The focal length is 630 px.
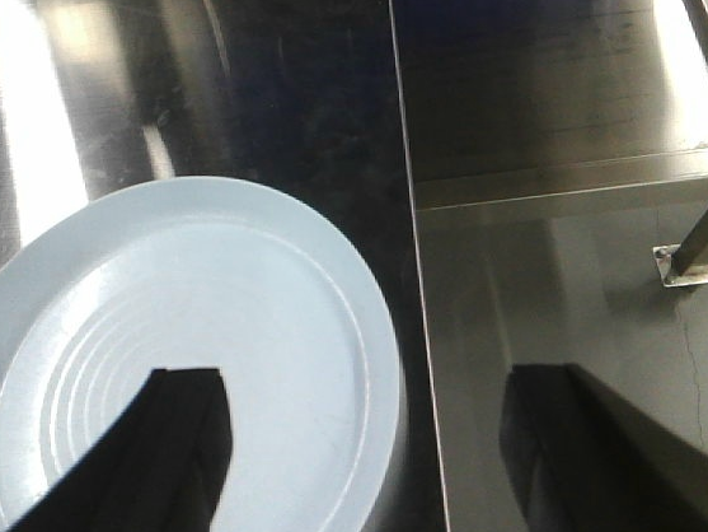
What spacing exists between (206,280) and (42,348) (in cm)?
7.1

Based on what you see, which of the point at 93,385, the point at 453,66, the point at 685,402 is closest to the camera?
the point at 93,385

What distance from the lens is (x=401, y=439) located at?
23.8 centimetres

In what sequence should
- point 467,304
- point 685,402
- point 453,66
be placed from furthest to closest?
point 467,304 > point 685,402 > point 453,66

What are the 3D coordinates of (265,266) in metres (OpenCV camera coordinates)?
(-0.038, 0.000, 0.270)

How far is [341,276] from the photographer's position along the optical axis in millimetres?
255

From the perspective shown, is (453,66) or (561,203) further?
(453,66)

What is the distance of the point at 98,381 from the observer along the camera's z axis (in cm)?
26.0

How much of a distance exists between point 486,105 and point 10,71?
586 mm

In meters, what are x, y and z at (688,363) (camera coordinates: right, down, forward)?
(0.525, 0.152, 1.009)

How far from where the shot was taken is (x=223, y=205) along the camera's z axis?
275mm

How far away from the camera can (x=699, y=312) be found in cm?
104.0

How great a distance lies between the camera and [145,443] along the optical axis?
94mm

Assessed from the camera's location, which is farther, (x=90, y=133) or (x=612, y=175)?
(x=612, y=175)

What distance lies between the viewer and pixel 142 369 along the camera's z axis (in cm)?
26.1

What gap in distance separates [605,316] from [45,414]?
0.975 m

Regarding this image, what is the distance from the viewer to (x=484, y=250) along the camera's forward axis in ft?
3.804

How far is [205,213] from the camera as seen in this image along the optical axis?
277 mm

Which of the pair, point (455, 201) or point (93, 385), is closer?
point (93, 385)

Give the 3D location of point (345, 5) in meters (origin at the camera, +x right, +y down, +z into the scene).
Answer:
(-0.005, -0.140, 0.336)

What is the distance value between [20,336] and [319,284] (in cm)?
12.4

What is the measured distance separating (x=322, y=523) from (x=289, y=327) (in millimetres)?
76
